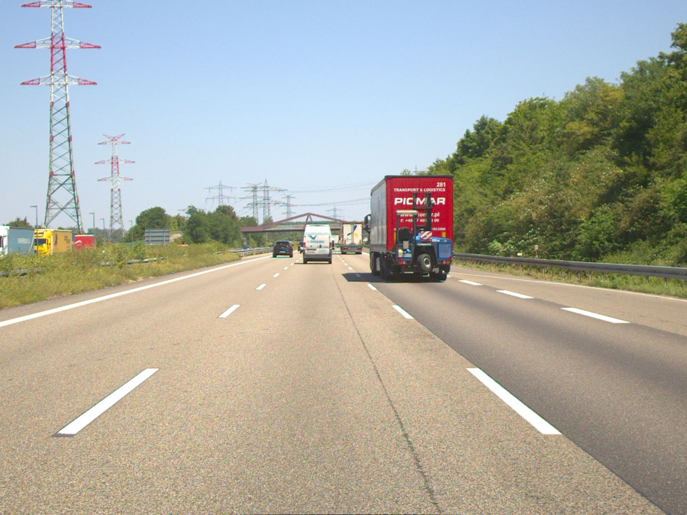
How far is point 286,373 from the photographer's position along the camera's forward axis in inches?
659

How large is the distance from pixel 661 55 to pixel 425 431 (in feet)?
218

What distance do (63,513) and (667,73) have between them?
226 ft

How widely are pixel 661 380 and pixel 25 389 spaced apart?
6.72 meters

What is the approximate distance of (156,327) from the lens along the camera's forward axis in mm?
25449

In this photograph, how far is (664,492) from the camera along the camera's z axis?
8853 mm

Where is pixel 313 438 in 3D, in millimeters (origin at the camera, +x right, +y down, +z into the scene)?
(-233, 1390, 11388)

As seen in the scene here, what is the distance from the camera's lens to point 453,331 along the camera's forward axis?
24849 mm

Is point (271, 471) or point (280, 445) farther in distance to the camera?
point (280, 445)

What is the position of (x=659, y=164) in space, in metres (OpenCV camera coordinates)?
(13.78, -4.05, 64.15)

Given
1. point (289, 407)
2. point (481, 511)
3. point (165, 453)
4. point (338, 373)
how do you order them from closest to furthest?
point (481, 511) < point (165, 453) < point (289, 407) < point (338, 373)

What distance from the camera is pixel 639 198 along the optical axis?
63.5 meters

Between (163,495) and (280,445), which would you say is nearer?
(163,495)

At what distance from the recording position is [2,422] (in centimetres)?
1237

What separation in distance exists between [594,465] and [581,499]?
1393 mm

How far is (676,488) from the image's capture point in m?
9.09

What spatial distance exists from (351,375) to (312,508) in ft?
27.1

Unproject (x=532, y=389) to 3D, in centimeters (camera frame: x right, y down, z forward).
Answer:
(193, 135, 1510)

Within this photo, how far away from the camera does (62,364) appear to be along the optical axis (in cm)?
1780

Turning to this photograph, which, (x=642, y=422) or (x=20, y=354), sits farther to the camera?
(x=20, y=354)

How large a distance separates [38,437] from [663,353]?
10772mm

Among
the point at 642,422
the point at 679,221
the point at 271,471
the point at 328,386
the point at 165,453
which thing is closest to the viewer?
the point at 271,471

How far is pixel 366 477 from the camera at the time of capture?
9.43 m
